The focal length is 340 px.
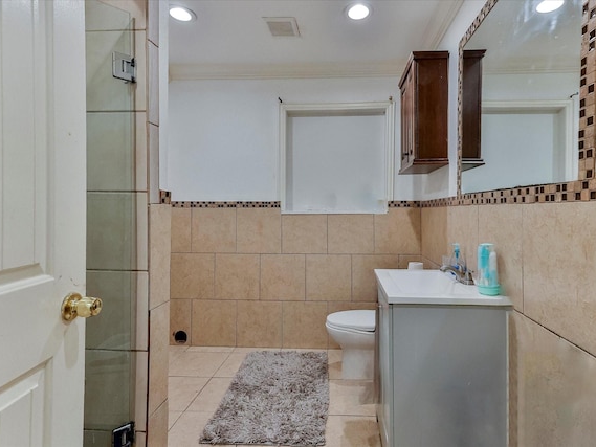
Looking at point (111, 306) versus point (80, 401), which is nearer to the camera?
point (80, 401)

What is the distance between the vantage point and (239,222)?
2.98m

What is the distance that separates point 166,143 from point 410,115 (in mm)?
1518

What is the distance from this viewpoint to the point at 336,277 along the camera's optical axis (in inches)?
114

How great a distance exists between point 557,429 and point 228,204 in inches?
100

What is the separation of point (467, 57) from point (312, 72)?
1424 mm

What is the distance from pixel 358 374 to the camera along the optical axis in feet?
7.63

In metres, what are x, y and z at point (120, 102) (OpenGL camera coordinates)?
(-0.67, 0.46, -1.30)

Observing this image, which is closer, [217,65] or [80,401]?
[80,401]

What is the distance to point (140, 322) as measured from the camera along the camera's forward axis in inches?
52.1

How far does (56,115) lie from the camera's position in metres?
0.74

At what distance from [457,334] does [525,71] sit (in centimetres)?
102

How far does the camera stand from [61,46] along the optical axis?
755mm

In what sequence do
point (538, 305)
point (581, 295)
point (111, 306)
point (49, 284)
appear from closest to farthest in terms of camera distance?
point (49, 284)
point (581, 295)
point (538, 305)
point (111, 306)

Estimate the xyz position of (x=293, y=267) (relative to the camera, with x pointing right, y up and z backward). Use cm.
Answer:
(-3, -38, -293)

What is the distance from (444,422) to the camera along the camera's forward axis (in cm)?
127

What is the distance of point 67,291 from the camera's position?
787 mm

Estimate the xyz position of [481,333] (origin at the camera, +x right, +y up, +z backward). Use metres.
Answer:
(0.70, -0.42, -1.27)

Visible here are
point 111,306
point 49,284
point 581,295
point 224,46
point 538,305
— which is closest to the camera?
point 49,284

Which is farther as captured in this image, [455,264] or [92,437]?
[455,264]

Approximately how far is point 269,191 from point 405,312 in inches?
74.8

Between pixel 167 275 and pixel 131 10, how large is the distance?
1035 mm

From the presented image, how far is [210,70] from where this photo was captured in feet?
9.70
